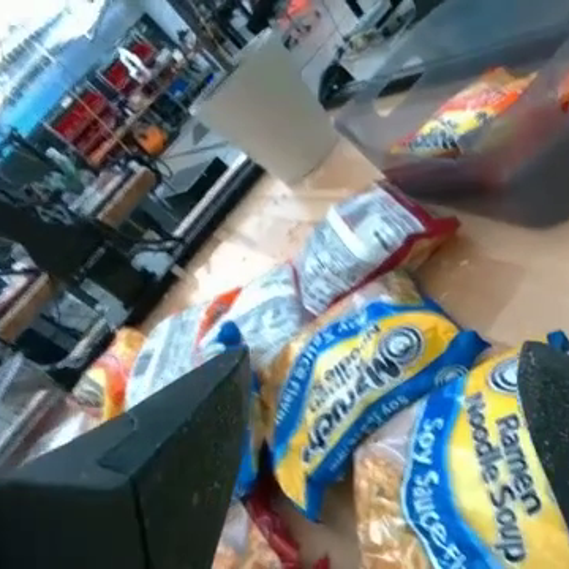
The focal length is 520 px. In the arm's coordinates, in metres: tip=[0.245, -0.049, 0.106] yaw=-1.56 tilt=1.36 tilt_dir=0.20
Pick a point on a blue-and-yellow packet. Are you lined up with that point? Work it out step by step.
Blue-and-yellow packet: pixel (506, 459)
Spot straight below the gripper: right of the image
Error right in the image ≈ -0.012 m
Error up in the image ≈ 0.027 m
Image right, in the arm's axes = (cos(yaw), sin(yaw)) = (cos(-1.56), sin(-1.56)) = (0.011, -1.000)
Image up, in the arm's axes = (-sin(yaw), cos(yaw)) = (1.000, 0.011)
Move = error right × image right + error up × image up = -0.012 × (0.011, -1.000) + 0.027 × (1.000, 0.011) = (0.027, 0.012) m
New position = tip + move = (0.245, -0.049) + (0.027, 0.012) = (0.272, -0.037) m
Length of the move = √(0.027² + 0.012²) = 0.030 m
Lined up (within 0.02 m)? 0.030 ≥ 0.02, so no
